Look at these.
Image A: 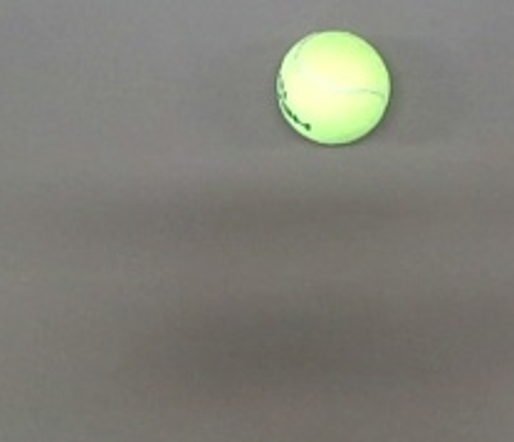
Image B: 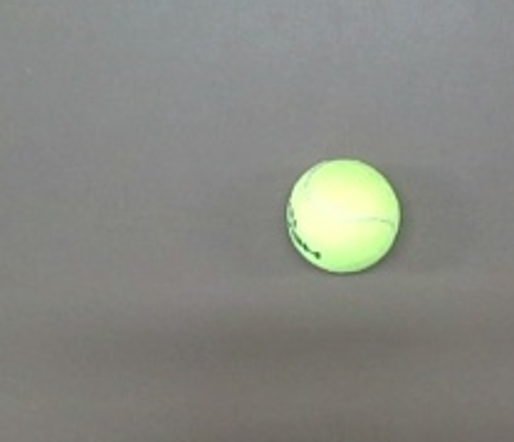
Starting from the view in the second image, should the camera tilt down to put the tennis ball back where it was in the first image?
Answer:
yes
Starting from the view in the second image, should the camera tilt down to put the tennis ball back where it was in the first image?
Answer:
yes
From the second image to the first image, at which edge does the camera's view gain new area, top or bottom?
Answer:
bottom
